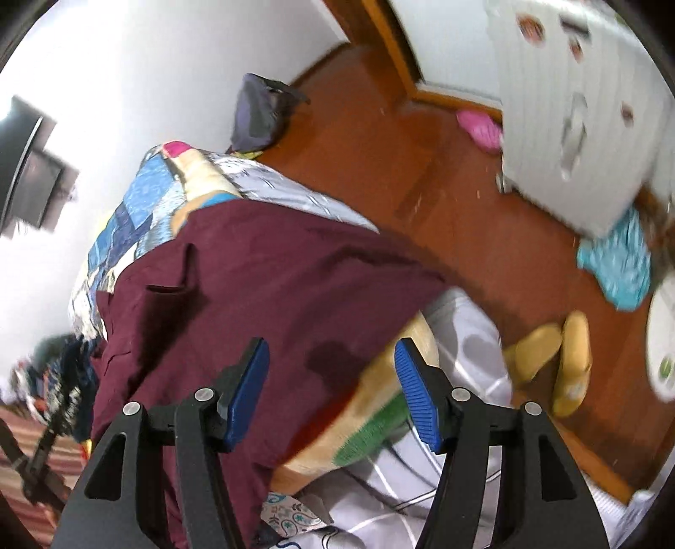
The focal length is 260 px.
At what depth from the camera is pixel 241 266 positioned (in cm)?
19.2

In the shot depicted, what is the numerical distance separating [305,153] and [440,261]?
2.681 feet

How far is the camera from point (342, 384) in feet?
0.43

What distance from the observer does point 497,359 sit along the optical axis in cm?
16.2

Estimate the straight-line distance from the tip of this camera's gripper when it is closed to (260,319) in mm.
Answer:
55

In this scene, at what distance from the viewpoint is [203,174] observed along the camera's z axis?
56.7 centimetres

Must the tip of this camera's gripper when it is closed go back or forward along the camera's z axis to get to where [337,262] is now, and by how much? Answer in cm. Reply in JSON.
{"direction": "forward", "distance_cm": 5.9}

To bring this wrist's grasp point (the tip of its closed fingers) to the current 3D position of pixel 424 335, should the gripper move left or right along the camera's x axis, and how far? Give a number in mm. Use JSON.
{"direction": "right", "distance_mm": 56}

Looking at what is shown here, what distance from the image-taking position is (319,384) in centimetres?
13.2

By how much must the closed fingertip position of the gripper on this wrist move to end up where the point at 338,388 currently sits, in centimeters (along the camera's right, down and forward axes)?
(0.4, 2.2, 0.1)

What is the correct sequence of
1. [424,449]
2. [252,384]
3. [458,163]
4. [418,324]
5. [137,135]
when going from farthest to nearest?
1. [137,135]
2. [458,163]
3. [424,449]
4. [418,324]
5. [252,384]

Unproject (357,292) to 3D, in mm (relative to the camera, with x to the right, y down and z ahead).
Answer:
(19, 8, 165)

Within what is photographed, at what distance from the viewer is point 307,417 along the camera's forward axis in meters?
0.12

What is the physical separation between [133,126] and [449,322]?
5.224 ft

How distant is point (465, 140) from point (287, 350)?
927mm

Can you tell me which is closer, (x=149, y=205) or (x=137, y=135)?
(x=149, y=205)

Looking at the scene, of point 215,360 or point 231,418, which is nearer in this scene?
point 231,418

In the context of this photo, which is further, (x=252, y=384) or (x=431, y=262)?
(x=431, y=262)

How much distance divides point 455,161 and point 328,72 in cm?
129.5

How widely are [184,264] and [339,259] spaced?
0.14 meters

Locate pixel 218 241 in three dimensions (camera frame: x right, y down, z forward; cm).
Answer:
(-10.2, -3.6, 22.2)

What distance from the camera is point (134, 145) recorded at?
966mm

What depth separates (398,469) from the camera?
0.563 feet

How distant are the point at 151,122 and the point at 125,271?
1258mm

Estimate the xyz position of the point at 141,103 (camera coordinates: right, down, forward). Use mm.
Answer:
(-995, -937, 850)

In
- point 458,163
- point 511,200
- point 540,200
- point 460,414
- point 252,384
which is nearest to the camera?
point 460,414

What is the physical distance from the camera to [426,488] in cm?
15.4
